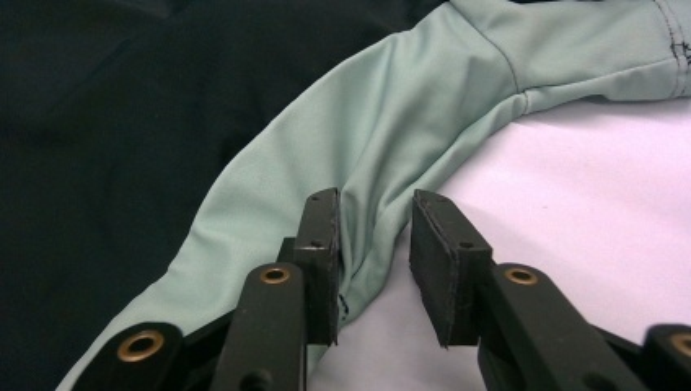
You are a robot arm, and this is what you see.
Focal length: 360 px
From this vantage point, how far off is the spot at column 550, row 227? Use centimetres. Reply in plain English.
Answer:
The spot at column 550, row 227 is at a depth of 12.1 cm.
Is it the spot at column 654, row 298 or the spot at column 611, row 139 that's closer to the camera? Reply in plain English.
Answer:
Of the spot at column 654, row 298 and the spot at column 611, row 139, the lower depth value goes to the spot at column 654, row 298.
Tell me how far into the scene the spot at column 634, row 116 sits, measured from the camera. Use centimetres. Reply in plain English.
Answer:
The camera sees the spot at column 634, row 116 at a depth of 12.7 cm.
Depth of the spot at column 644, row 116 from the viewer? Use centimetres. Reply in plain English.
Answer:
Along the camera's viewing axis, the spot at column 644, row 116 is 12.6 cm out.
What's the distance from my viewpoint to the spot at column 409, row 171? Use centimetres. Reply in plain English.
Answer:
The distance between the lens and the spot at column 409, row 171 is 11.4 cm.
